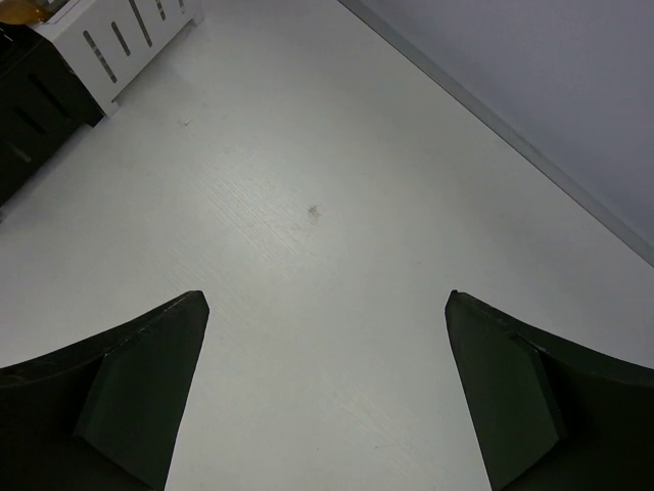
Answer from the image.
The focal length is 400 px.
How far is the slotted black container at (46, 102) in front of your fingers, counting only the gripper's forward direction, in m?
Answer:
About 0.287 metres, forward only.
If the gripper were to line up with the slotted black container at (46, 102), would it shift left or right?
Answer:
From what I can see, left.
